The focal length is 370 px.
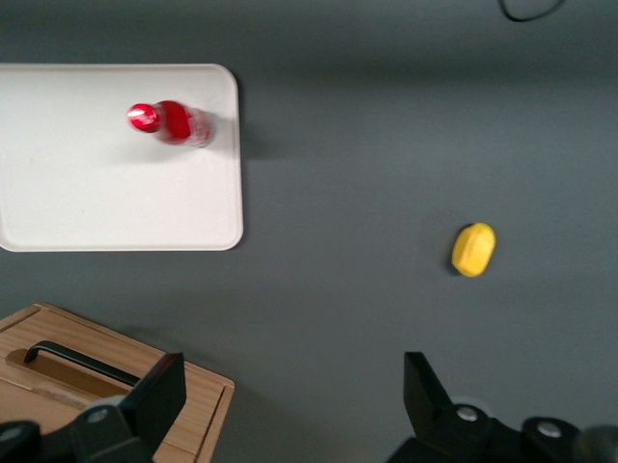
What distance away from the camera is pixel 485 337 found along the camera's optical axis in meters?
0.614

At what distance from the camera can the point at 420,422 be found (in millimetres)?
112

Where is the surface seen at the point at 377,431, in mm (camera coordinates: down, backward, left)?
(350, -646, -111)

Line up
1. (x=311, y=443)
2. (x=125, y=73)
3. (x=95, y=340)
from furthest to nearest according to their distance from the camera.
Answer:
(x=311, y=443), (x=95, y=340), (x=125, y=73)

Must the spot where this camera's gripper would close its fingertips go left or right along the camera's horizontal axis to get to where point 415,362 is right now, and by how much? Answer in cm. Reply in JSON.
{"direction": "right", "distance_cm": 4.4}

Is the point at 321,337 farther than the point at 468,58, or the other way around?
the point at 321,337

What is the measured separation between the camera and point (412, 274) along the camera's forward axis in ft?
1.935

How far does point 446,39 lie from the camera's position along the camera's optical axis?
0.522 meters

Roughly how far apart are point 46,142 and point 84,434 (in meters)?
0.586

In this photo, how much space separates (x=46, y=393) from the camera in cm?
43.7

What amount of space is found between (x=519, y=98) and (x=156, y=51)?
20.65 inches

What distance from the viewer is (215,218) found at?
1.854ft

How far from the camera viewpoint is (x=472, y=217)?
1.883 ft

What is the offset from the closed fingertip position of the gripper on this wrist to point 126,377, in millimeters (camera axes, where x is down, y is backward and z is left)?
(140, -333, 237)

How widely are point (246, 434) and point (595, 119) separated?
2.470 ft

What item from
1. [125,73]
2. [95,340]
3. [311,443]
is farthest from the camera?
[311,443]

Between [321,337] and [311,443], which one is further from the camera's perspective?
[311,443]

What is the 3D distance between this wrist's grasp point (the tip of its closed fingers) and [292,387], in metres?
0.515

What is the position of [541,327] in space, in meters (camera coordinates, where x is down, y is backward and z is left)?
(0.159, -0.614, -0.379)

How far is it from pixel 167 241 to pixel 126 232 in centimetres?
6.4

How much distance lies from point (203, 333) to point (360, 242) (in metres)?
0.293

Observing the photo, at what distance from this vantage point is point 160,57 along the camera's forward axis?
0.519m

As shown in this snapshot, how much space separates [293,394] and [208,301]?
0.214 metres

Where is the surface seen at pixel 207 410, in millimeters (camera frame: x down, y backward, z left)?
(257, -531, 153)

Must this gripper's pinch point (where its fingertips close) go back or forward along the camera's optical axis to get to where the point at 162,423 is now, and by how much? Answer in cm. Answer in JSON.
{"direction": "back", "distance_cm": 3.2}

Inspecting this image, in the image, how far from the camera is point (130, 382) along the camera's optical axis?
485mm

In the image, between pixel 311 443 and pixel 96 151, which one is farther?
pixel 311 443
